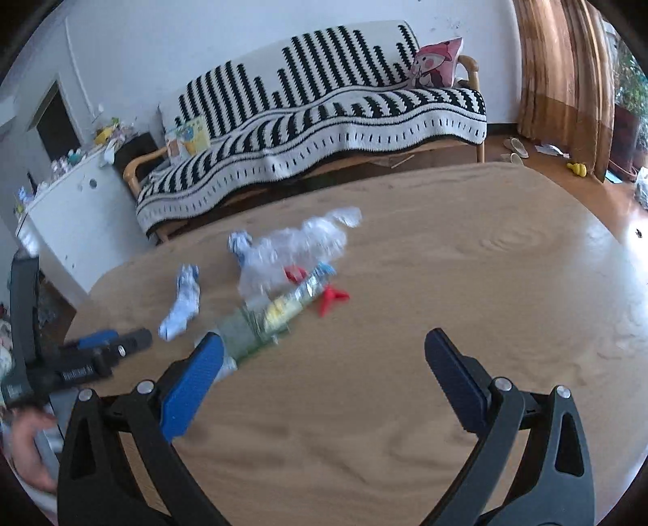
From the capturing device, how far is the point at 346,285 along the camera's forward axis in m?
0.26

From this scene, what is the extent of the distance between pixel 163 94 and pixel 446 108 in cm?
168.9

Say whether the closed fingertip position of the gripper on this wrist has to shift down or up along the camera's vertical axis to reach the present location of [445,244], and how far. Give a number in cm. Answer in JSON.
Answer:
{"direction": "up", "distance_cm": 6.1}

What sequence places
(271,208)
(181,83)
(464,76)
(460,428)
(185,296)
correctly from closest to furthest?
(460,428) < (185,296) < (271,208) < (464,76) < (181,83)

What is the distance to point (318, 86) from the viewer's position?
1.07 metres

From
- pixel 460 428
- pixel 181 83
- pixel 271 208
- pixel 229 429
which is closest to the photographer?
pixel 460 428

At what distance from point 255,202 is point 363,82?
34.23 inches

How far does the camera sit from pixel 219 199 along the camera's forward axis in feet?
3.01

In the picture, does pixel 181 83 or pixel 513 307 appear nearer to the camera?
pixel 513 307

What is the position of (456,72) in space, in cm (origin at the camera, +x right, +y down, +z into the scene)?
(57.2, -84.4, 72.1)

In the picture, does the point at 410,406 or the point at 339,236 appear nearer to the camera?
the point at 410,406

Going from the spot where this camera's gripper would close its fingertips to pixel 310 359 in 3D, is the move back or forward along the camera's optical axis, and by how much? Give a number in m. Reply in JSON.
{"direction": "forward", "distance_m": 0.083}

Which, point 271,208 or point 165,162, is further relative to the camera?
point 165,162

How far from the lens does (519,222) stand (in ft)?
0.81

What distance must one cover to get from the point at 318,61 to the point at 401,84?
468mm

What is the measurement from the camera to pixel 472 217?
0.28m

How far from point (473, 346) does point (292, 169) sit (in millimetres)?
841

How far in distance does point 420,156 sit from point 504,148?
0.68 m

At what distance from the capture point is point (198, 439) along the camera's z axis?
17.1cm

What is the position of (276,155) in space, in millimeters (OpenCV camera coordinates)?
(-177, -396, 824)

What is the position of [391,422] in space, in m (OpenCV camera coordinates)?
(0.049, 0.117, 0.154)

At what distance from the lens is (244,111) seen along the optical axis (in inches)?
44.43

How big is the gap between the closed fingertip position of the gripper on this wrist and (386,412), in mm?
93

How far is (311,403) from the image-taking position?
0.596 ft

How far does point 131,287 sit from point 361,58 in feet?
4.76

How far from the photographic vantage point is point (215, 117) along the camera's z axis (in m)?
1.14

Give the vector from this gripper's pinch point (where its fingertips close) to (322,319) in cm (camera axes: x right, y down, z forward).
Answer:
(-0.4, 1.7, 10.9)
